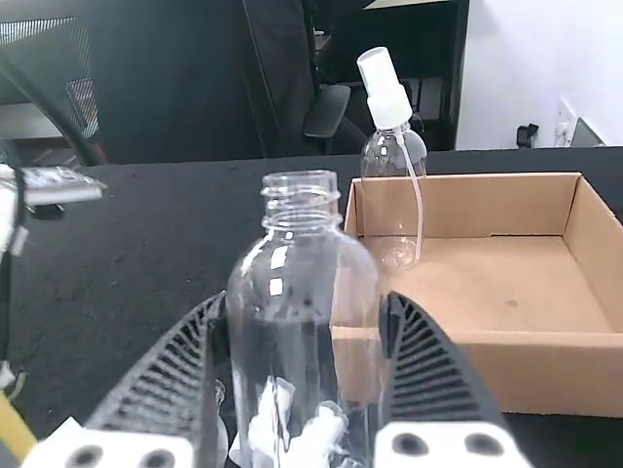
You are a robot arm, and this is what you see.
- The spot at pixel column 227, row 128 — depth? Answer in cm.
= 79.3
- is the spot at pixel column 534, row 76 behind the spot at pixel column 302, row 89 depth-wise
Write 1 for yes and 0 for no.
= 1
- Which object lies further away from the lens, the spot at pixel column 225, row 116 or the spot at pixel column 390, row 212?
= spot at pixel column 225, row 116
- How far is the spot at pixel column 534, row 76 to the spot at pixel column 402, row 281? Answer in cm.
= 151.0
